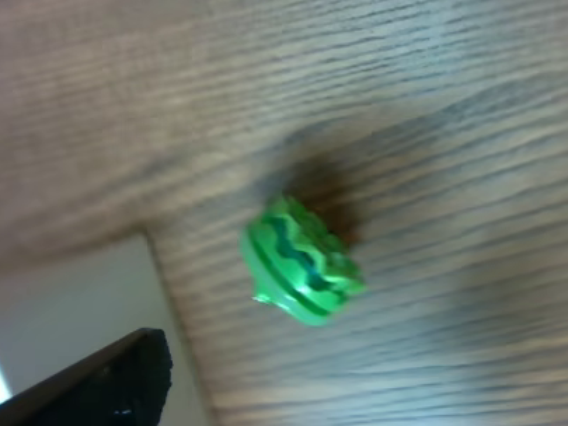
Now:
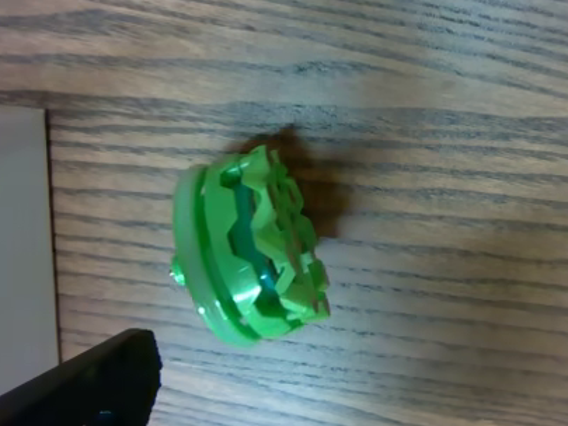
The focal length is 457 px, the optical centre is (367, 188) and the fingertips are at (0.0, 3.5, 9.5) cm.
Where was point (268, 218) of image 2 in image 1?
[297, 230]
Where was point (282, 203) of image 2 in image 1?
[306, 224]
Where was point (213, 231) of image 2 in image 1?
[269, 252]
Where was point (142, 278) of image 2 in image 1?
[243, 323]
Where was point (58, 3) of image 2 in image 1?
[132, 163]
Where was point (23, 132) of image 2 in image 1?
[132, 255]
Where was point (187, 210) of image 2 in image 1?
[248, 246]
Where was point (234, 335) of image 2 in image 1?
[310, 316]
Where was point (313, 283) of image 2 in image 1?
[346, 269]
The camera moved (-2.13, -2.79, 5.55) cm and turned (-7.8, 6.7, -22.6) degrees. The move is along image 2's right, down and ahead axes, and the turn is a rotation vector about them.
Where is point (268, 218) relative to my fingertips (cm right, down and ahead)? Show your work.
In image 1: (297, 230)
Lens distortion: small
Corrected for the turn = (297, 230) rotated by (7.8, -6.7, 22.6) degrees = (243, 128)
Disparity in y = 128 - 218 = -90 px
Pixels from centre = 128 - 188 = -60 px
Depth = (focal length * move down - pixels from centre * move ahead) / disparity = (457 * (-2.79) - (-60) * 5.55) / (-90) = (-1275.03 - (-333)) / (-90) = -942.03 / (-90) = 10.5 cm
Right of the camera = (x - centre x) * depth / focal length = (268 - 367) * 10.5 / 457 = -2.3 cm
Down from the camera = (y - centre y) * depth / focal length = (218 - 188) * 10.5 / 457 = 0.7 cm
Offset = (right, down, depth) - fingertips = (-2.3, 0.7, 10.5) - (0.0, 3.5, 9.5) = (-2.3, -2.8, 1.0) cm
Is that point where the fingertips would close? no
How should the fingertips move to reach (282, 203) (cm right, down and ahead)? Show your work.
In image 1: (306, 224)
Lens distortion: small
Corrected for the turn = (306, 224) rotated by (7.8, -6.7, 22.6) degrees = (254, 126)
Disparity in y = 126 - 203 = -77 px
Pixels from centre = 126 - 188 = -62 px
Depth = (focal length * move down - pixels from centre * move ahead) / disparity = (457 * (-2.79) - (-62) * 5.55) / (-77) = (-1275.03 - (-344.1)) / (-77) = -930.93 / (-77) = 12.1 cm
Right of the camera = (x - centre x) * depth / focal length = (282 - 367) * 12.1 / 457 = -2.3 cm
Down from the camera = (y - centre y) * depth / focal length = (203 - 188) * 12.1 / 457 = 0.4 cm
Offset = (right, down, depth) - fingertips = (-2.3, 0.4, 12.1) - (0.0, 3.5, 9.5) = (-2.3, -3.1, 2.6) cm
Is that point where the fingertips would close? no
